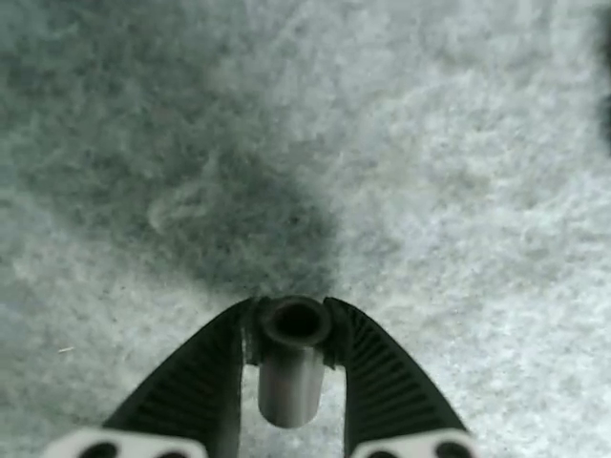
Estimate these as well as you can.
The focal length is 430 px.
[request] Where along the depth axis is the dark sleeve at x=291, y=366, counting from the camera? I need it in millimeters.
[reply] Its depth is about 102 mm.
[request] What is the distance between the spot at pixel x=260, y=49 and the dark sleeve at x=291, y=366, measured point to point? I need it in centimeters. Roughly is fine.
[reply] About 8 cm, straight-line.
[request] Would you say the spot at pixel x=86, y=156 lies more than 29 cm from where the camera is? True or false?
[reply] False.
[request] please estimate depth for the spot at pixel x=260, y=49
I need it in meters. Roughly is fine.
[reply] Somewhere near 0.11 m.
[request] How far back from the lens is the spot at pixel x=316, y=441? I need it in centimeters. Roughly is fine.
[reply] Looks like 15 cm.
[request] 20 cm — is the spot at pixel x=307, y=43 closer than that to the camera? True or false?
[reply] True.
